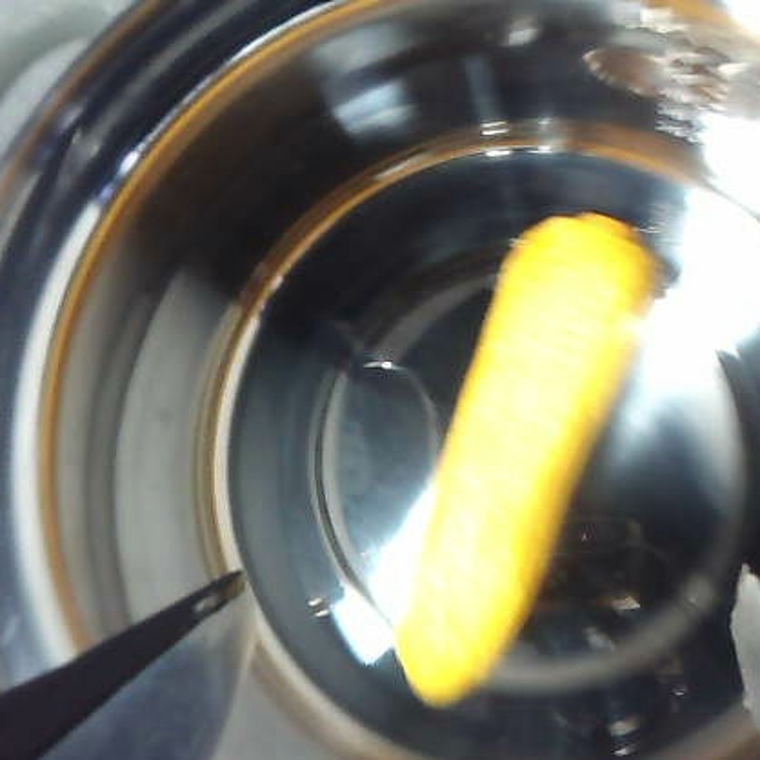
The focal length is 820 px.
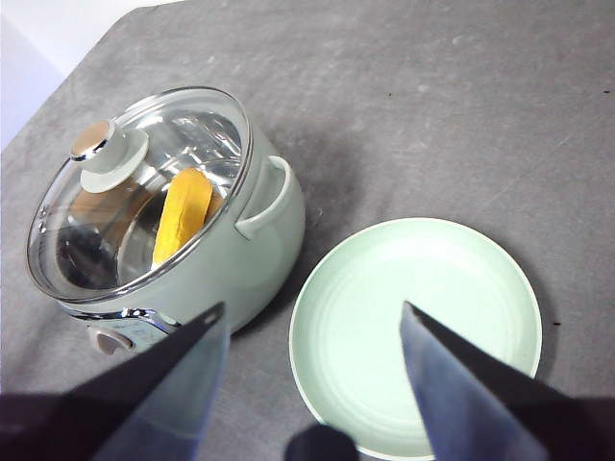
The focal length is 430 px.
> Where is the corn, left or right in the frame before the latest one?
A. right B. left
A
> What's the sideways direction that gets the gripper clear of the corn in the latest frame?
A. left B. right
B
